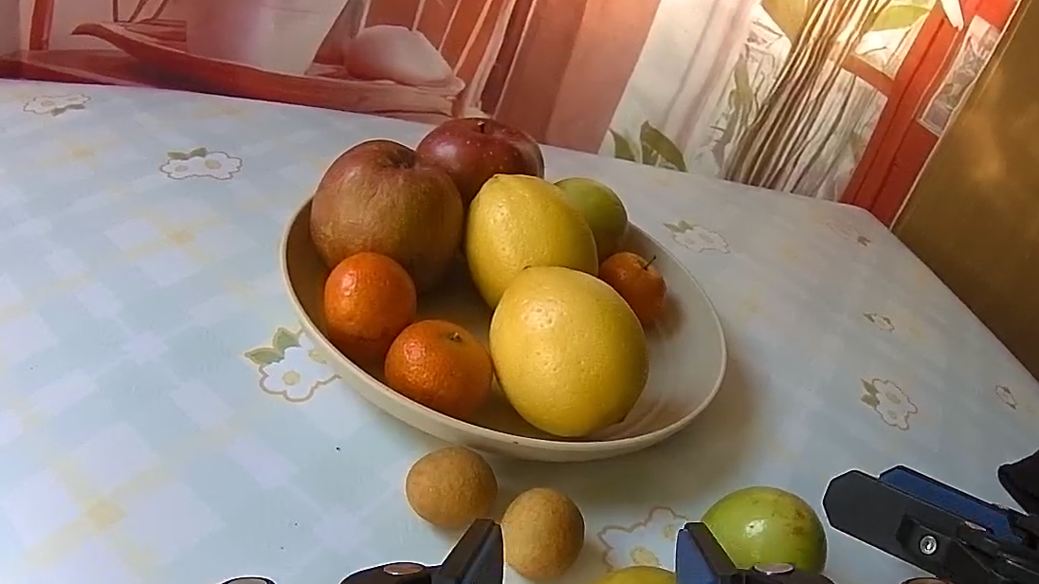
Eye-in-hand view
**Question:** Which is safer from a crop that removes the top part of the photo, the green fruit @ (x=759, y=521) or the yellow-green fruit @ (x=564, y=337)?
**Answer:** the green fruit

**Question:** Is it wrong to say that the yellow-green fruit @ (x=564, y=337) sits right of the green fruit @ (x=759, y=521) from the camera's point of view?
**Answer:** yes

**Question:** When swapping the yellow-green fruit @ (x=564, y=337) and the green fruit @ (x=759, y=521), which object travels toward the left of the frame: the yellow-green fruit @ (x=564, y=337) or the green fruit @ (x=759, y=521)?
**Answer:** the green fruit

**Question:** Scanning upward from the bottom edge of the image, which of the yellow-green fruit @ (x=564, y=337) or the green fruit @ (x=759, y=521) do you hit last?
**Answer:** the yellow-green fruit

